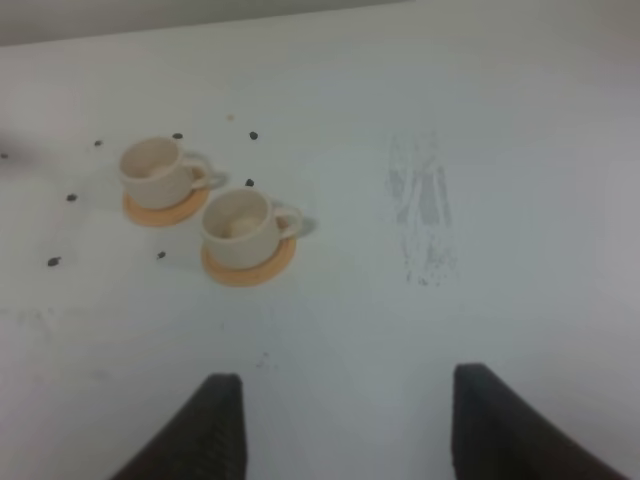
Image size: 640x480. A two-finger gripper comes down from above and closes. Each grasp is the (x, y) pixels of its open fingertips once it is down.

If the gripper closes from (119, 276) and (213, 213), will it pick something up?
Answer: No

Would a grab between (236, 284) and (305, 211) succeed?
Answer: Yes

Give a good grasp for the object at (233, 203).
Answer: [[191, 267], [280, 204]]

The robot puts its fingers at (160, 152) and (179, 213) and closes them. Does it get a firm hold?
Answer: Yes

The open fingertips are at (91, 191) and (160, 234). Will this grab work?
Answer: No

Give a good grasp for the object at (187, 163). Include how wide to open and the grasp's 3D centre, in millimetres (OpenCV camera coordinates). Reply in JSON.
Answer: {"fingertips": [[114, 214], [203, 155]], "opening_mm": 90, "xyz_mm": [-131, -50, 506]}

